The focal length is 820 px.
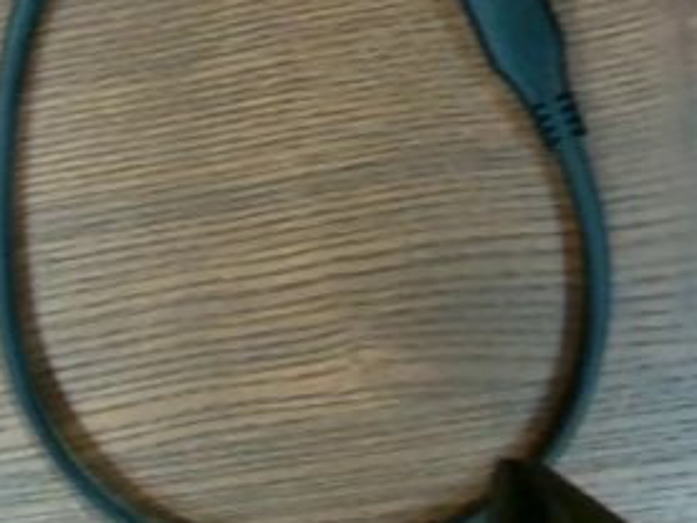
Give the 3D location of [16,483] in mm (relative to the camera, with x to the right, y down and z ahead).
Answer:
(-77, 52, 184)

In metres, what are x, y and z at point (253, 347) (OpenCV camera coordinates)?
(-0.021, 0.019, 0.183)

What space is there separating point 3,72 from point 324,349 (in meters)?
0.092

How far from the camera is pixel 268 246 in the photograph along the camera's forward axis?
0.583ft

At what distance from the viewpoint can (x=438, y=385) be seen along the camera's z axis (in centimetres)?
18.9

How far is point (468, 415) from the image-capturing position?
7.54 inches

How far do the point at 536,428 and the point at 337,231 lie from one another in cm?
6.4

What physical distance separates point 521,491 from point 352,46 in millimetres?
104

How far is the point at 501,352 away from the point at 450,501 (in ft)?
0.121

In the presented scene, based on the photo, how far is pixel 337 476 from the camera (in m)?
0.192

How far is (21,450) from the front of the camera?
18.3 cm

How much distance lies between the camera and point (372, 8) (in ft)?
0.553

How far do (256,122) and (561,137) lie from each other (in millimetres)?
64

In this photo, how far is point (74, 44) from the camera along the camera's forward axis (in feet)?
0.536

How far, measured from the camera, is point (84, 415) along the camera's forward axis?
7.18 inches

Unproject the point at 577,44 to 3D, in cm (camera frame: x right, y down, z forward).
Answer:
(4.7, -4.5, 17.5)

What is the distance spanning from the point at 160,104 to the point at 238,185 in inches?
0.94

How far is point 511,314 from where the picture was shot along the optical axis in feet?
0.614
